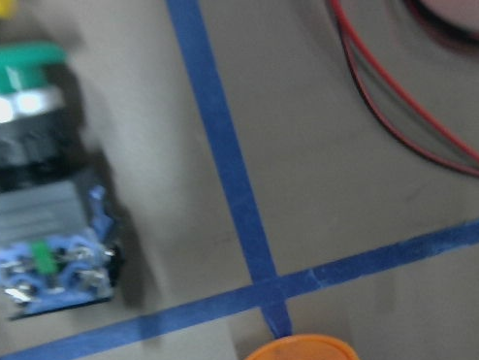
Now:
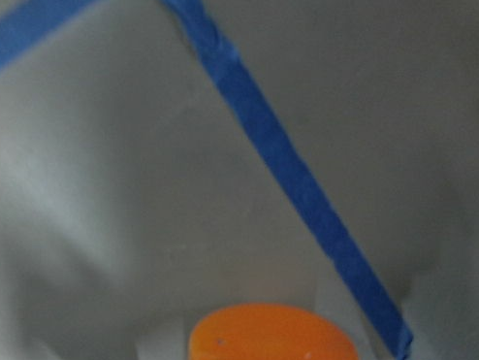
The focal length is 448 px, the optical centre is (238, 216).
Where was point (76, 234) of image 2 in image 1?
out of view
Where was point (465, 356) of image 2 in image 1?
out of view
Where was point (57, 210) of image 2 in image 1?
out of view
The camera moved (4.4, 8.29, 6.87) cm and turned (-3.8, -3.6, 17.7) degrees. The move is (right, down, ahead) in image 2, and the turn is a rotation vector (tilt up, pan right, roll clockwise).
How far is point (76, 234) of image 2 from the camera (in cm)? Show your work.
Same point in image 1: out of view, so can't triangulate
Estimated depth ≈ 13.7 cm
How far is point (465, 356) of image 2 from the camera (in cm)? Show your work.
Same point in image 1: out of view, so can't triangulate
Estimated depth ≈ 16.7 cm
